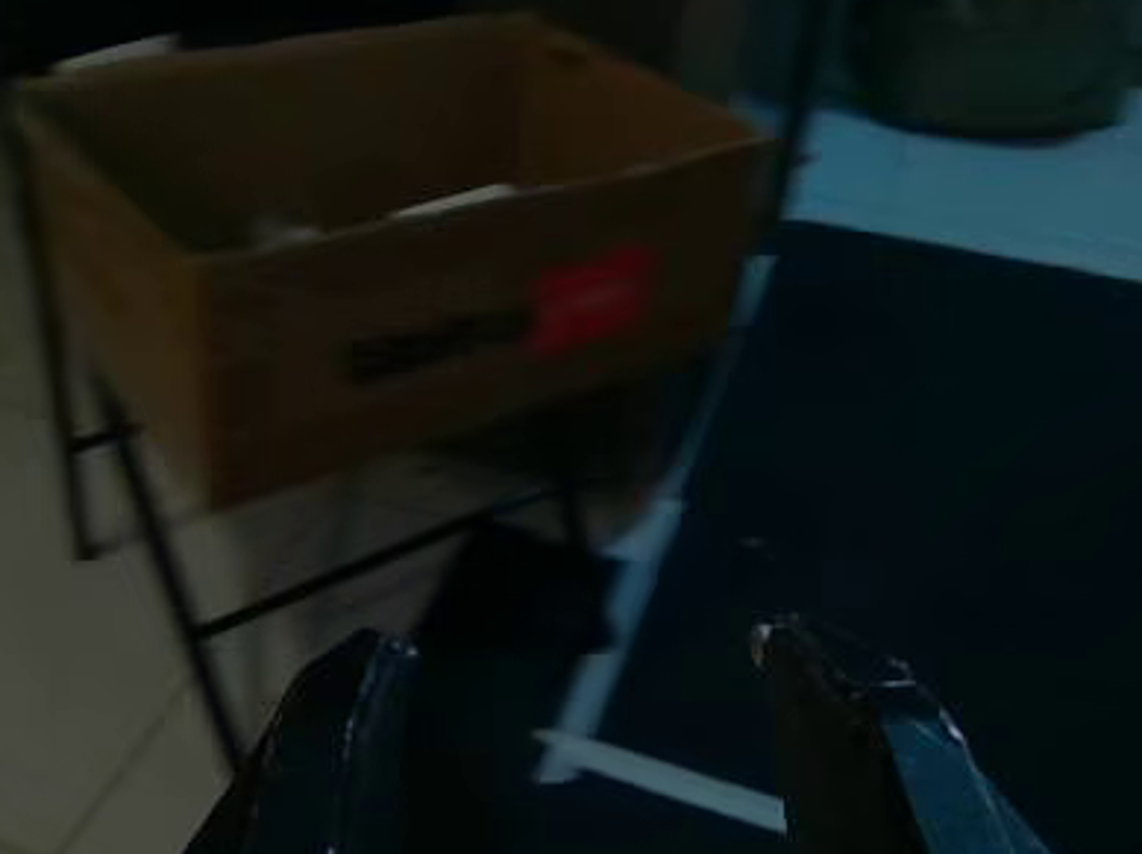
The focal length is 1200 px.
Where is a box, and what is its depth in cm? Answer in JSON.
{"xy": [482, 306], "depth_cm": 76.6}
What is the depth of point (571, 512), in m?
1.150
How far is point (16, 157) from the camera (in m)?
0.852
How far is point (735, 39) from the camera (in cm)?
106.3
